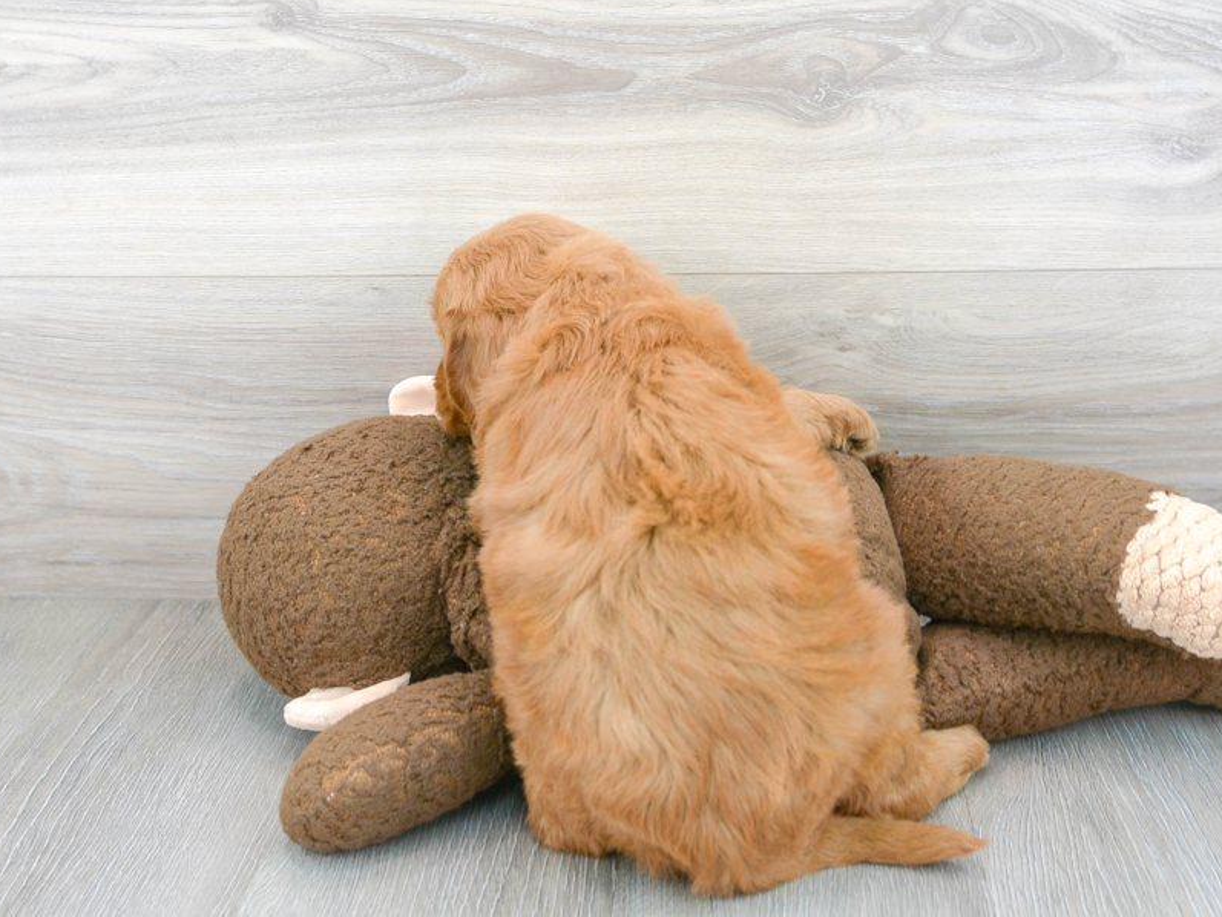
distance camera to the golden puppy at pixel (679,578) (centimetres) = 75.5
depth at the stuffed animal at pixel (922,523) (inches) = 36.8
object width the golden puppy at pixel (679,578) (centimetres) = 21.8
